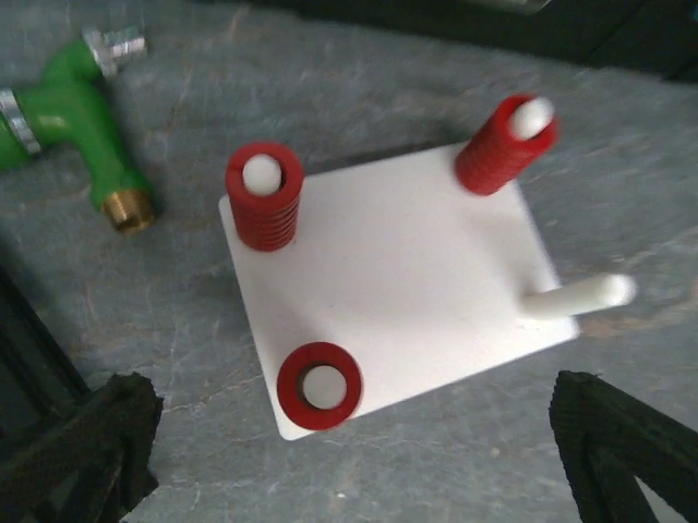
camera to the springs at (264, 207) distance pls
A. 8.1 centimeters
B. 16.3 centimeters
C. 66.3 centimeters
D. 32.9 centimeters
B
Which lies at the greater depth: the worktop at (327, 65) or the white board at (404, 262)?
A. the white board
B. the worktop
B
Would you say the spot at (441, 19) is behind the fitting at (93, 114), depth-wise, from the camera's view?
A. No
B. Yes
B
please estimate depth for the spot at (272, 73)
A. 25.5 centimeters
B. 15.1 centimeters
A
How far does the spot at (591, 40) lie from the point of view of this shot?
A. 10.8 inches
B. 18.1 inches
A
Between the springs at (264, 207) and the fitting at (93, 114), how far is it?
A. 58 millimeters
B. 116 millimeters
B
